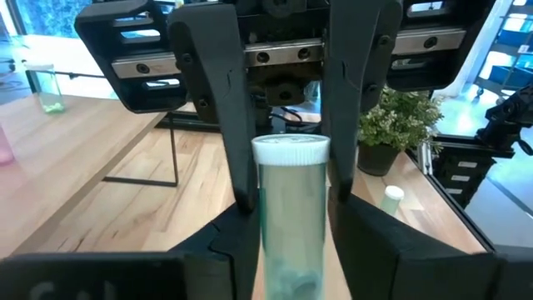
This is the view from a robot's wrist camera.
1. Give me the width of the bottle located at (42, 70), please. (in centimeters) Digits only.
2.8
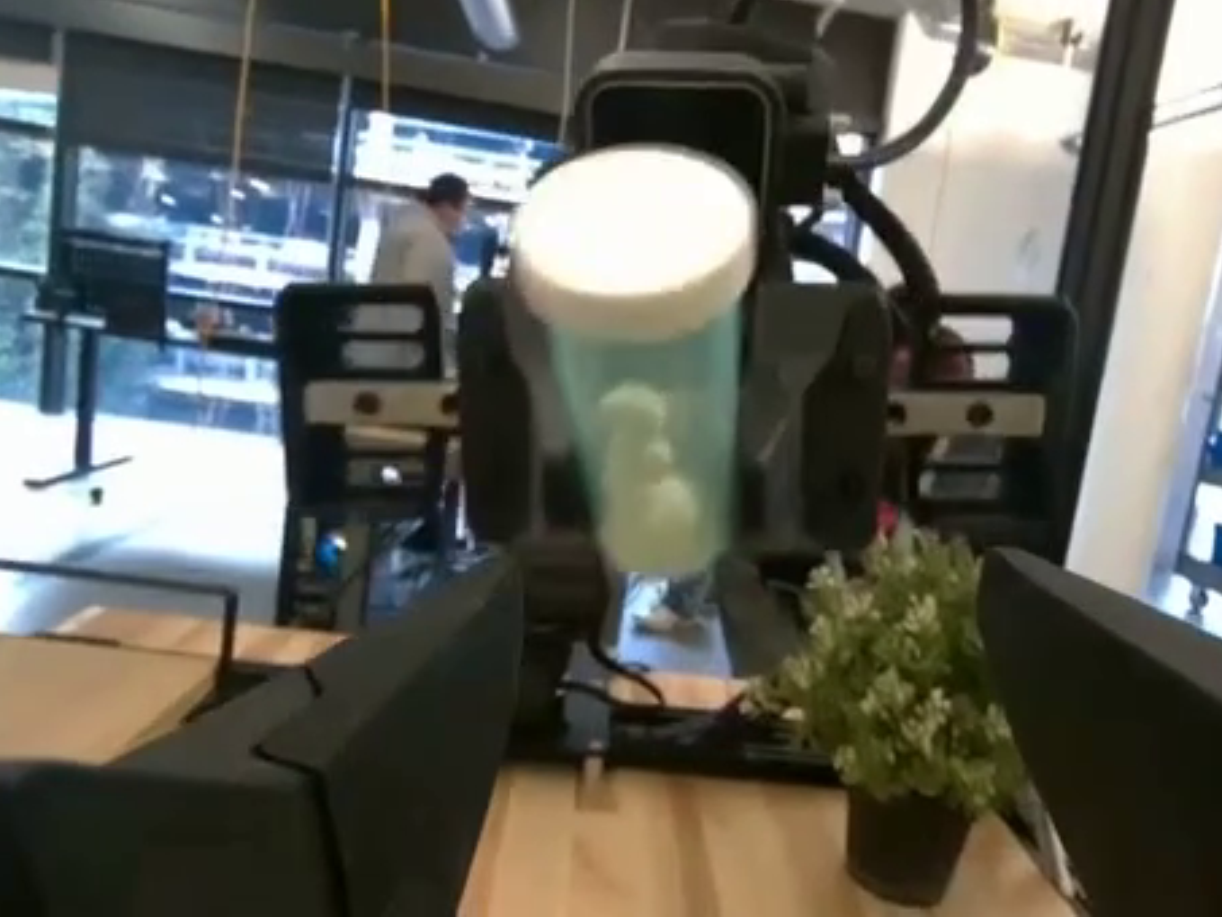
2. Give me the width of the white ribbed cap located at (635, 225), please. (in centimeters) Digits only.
2.7
